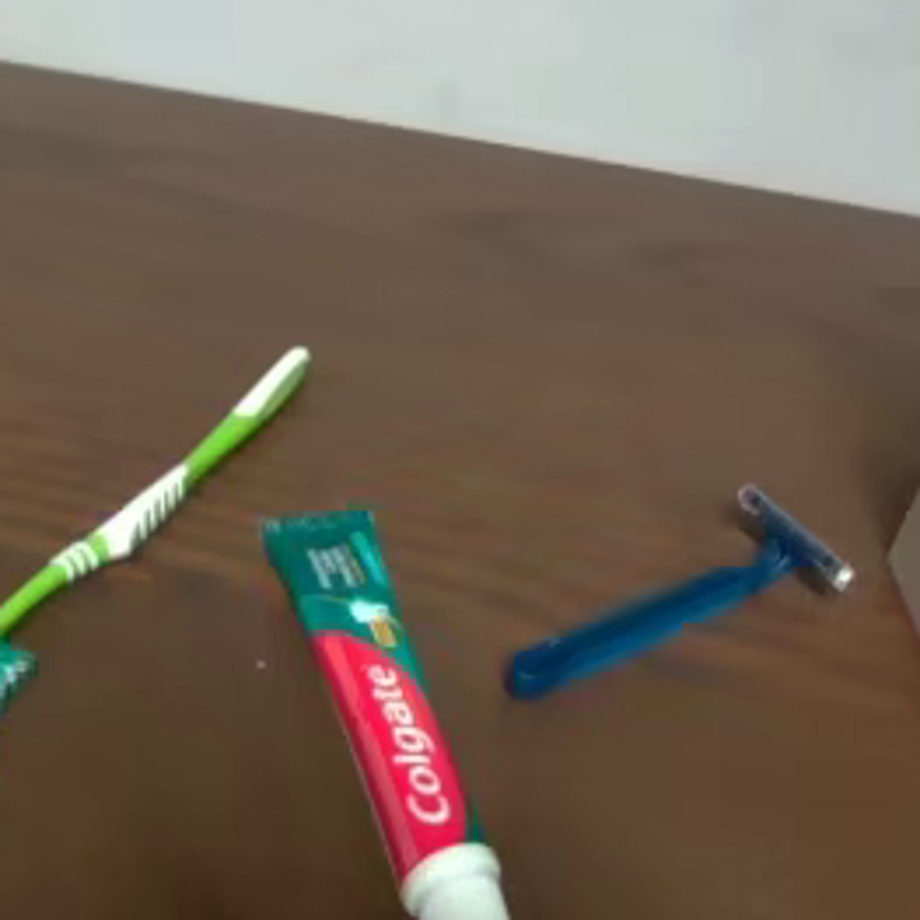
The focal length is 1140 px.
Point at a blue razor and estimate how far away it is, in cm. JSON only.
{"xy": [641, 624], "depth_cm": 32.3}
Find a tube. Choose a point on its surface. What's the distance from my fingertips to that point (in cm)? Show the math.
Where the fingertips would meet: at (457, 761), depth: about 9.5 cm
Tube: at (323, 547), depth: about 32.4 cm
Ahead = object depth - fingertip depth = 32.4 - 9.5 = 22.9 cm
Right of the fingertips: about -4.0 cm
Down from the fingertips: about 2.0 cm
Distance = sqrt(ahead^2 + right^2 + down^2) = sqrt(22.9^2 + (-4.0)^2 + 2.0^2) = 23.3 cm
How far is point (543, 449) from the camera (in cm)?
39.5
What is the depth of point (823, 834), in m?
0.28
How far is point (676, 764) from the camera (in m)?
0.29
